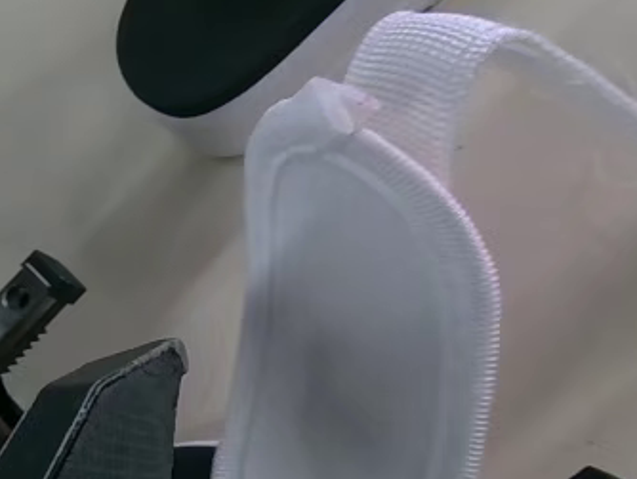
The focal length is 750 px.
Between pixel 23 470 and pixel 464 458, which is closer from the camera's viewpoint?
pixel 23 470

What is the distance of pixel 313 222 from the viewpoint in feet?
0.37

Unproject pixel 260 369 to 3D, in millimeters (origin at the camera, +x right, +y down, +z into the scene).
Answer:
(-10, 22, 125)

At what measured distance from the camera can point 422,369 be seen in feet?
0.33

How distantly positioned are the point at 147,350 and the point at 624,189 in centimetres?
9.9

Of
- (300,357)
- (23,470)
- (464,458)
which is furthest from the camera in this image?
(300,357)

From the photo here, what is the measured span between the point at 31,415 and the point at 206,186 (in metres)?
0.15

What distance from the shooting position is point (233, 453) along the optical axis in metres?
0.12

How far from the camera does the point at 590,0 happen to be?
0.17m

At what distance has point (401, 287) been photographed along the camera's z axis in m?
0.10

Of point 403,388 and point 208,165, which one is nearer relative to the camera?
point 403,388

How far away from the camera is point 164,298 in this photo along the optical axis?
0.21 m

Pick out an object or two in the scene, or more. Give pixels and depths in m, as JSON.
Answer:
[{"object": "raised strap", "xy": [357, 403], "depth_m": 0.110}]

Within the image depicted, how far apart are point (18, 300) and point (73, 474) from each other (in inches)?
4.38

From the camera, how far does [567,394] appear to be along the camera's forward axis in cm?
13.6

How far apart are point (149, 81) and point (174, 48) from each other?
1.3 centimetres

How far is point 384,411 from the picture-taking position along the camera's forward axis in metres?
0.11

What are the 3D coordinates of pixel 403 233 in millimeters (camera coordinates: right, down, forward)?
(11, -1, 100)
